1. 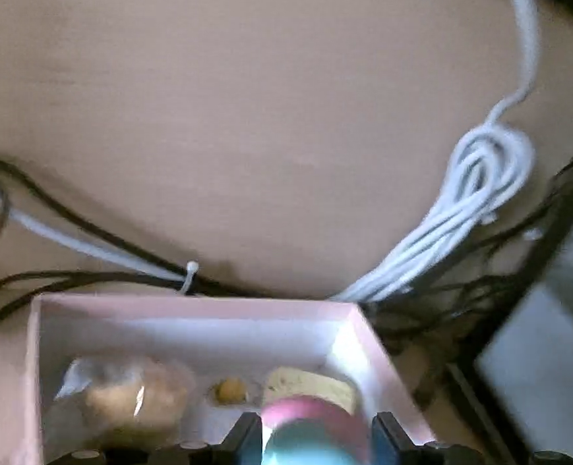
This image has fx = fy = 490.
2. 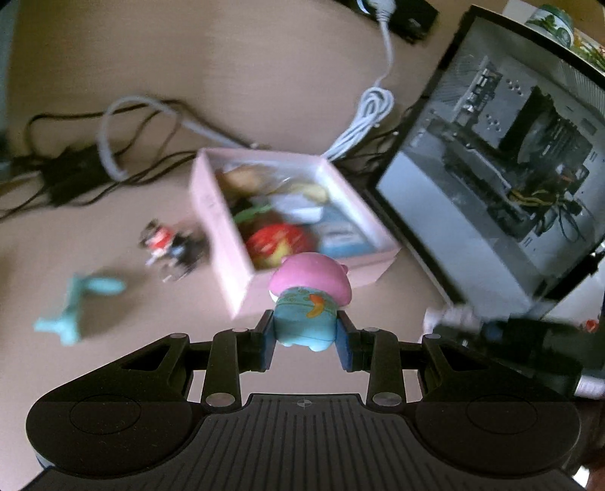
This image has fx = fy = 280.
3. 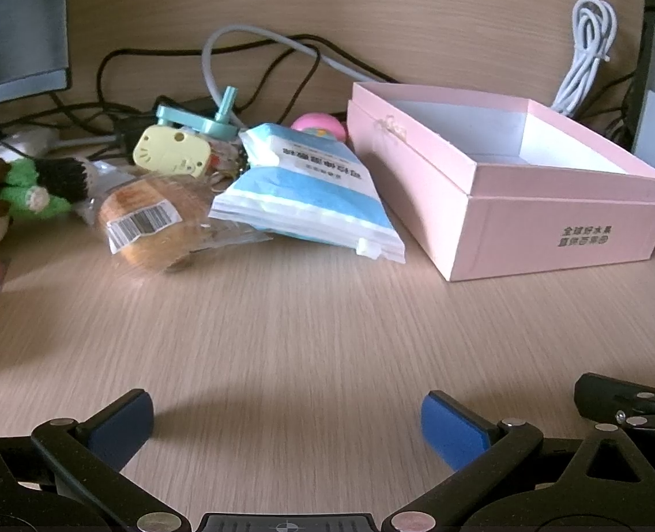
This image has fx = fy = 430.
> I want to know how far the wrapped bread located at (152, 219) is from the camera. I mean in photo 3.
Approx. 215 millimeters.
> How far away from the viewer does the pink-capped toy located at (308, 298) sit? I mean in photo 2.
Approx. 141 millimeters.
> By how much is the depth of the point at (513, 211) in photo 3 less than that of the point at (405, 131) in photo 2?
199 millimeters.
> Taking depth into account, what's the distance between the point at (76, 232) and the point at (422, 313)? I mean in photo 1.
Approx. 277 millimeters.
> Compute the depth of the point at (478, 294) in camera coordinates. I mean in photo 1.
Approx. 396 millimeters.
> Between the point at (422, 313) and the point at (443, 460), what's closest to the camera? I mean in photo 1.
The point at (443, 460).
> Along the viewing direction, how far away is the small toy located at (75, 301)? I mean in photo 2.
Approx. 188 millimeters.
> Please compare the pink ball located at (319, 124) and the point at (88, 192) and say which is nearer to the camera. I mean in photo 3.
The point at (88, 192).
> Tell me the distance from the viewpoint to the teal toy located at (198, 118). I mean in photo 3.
Approx. 323 millimeters.
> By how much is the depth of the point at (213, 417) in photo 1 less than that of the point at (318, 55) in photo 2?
82 millimeters.
